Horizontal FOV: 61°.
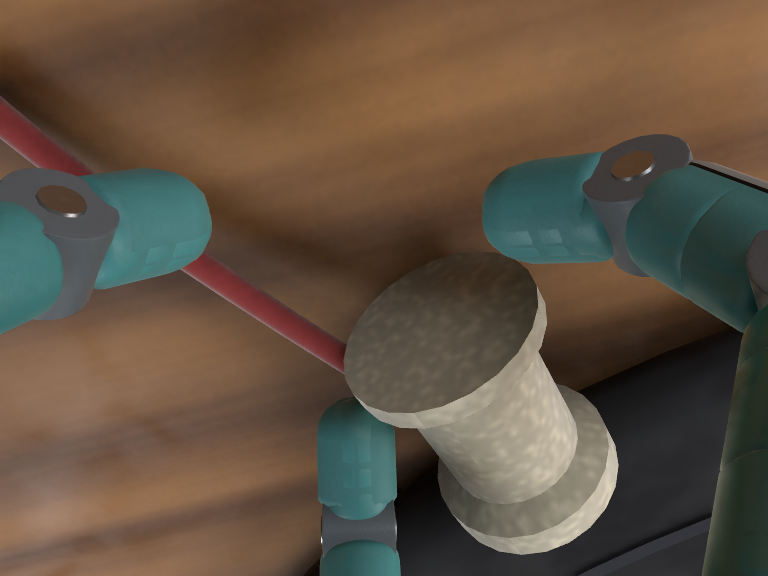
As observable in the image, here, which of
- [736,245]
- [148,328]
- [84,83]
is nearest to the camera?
[736,245]

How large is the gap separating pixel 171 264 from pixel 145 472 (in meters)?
0.100

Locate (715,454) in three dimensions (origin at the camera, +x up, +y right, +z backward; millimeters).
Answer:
(-41, 82, -161)

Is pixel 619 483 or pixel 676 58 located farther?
pixel 619 483

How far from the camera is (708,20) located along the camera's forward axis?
124 millimetres

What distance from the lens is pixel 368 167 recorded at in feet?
0.445

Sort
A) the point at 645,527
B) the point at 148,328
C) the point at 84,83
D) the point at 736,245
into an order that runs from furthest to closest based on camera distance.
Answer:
1. the point at 645,527
2. the point at 148,328
3. the point at 84,83
4. the point at 736,245

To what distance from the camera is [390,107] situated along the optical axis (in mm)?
129

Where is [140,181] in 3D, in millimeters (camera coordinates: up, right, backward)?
(17, -39, -104)

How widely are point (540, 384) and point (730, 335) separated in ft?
0.202

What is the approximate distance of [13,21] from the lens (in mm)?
114

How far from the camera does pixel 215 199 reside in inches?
5.39

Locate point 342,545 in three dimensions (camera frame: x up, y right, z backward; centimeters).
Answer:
(-5.6, -0.9, -14.0)

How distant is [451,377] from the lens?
0.121m

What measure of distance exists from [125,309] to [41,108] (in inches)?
1.92

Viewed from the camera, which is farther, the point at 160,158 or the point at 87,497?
the point at 87,497

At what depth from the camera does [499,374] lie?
11.6 centimetres

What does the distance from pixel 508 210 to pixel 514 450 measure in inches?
2.11

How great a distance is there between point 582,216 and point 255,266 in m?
0.076

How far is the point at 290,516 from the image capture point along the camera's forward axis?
20.3cm

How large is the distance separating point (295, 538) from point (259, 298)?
4.17 inches

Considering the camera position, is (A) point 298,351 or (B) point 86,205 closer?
(B) point 86,205

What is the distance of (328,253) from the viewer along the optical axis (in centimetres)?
14.7
